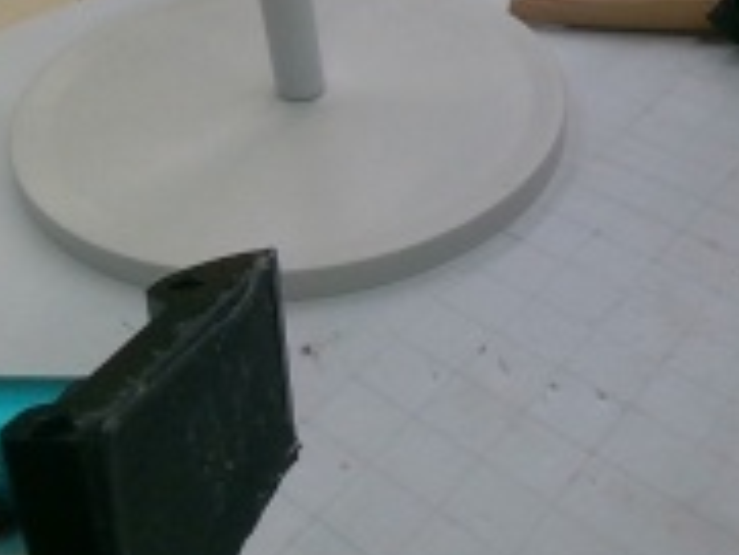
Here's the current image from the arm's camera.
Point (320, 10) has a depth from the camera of 407 millimeters.
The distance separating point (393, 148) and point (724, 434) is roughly 157 millimeters.
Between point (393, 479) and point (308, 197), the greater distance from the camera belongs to point (308, 197).
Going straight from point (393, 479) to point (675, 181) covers 161 millimeters.
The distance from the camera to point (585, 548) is 219 millimeters.
